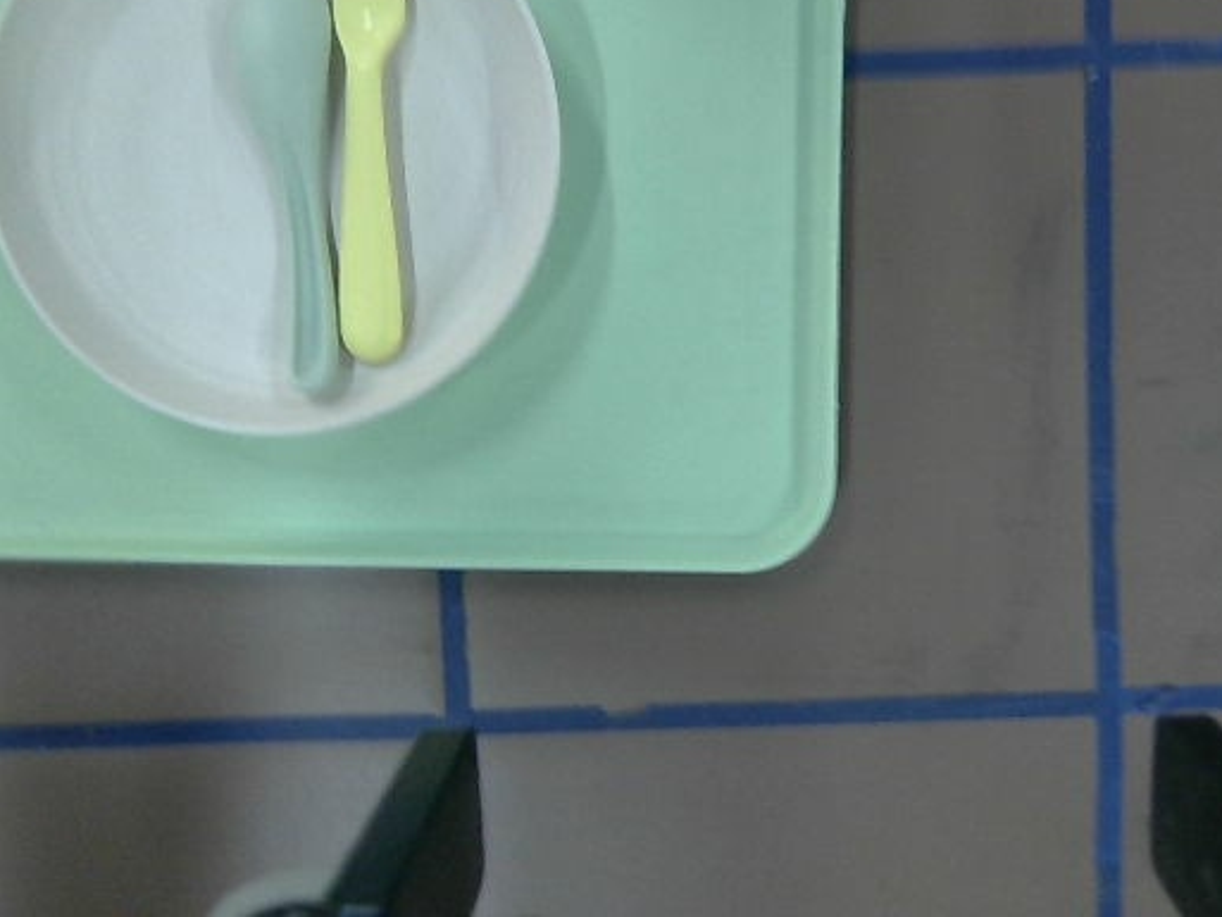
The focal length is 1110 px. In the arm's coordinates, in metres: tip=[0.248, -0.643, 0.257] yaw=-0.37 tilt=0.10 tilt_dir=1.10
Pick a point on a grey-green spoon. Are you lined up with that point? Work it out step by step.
Grey-green spoon: pixel (279, 22)
Going straight down, the gripper lands at: (759, 505)
Offset right in the image ≈ -0.163 m
Offset up in the image ≈ 0.174 m
Image right, in the arm's axes = (cos(yaw), sin(yaw)) = (cos(-0.37), sin(-0.37)) = (0.932, -0.362)
Image up, in the arm's axes = (-sin(yaw), cos(yaw)) = (0.362, 0.932)
Move = offset right * image right + offset up * image up = -0.163 * (0.932, -0.362) + 0.174 * (0.362, 0.932) = (-0.089, 0.221) m
New position = tip + move = (0.248, -0.643) + (-0.089, 0.221) = (0.159, -0.422) m
Distance to move = sqrt((-0.089)^2 + 0.221^2) = 0.238 m
Lined up (within 0.02 m)? 0.238 >= 0.02, so no
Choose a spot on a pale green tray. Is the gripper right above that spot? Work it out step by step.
Pale green tray: pixel (644, 427)
Going straight down, the gripper lands at: (759, 505)
Offset right in the image ≈ -0.041 m
Offset up in the image ≈ 0.029 m
Image right, in the arm's axes = (cos(yaw), sin(yaw)) = (cos(-0.37), sin(-0.37)) = (0.932, -0.362)
Image up, in the arm's axes = (-sin(yaw), cos(yaw)) = (0.362, 0.932)
Move = offset right * image right + offset up * image up = -0.041 * (0.932, -0.362) + 0.029 * (0.362, 0.932) = (-0.028, 0.042) m
New position = tip + move = (0.248, -0.643) + (-0.028, 0.042) = (0.220, -0.601) m
Distance to move = sqrt((-0.028)^2 + 0.042^2) = 0.050 m
Lined up (within 0.02 m)? 0.050 >= 0.02, so no
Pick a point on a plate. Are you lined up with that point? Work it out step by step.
Plate: pixel (127, 177)
Going straight down, the gripper lands at: (759, 505)
Offset right in the image ≈ -0.226 m
Offset up in the image ≈ 0.124 m
Image right, in the arm's axes = (cos(yaw), sin(yaw)) = (cos(-0.37), sin(-0.37)) = (0.932, -0.362)
Image up, in the arm's axes = (-sin(yaw), cos(yaw)) = (0.362, 0.932)
Move = offset right * image right + offset up * image up = -0.226 * (0.932, -0.362) + 0.124 * (0.362, 0.932) = (-0.166, 0.197) m
New position = tip + move = (0.248, -0.643) + (-0.166, 0.197) = (0.082, -0.446) m
Distance to move = sqrt((-0.166)^2 + 0.197^2) = 0.258 m
Lined up (within 0.02 m)? 0.258 >= 0.02, so no
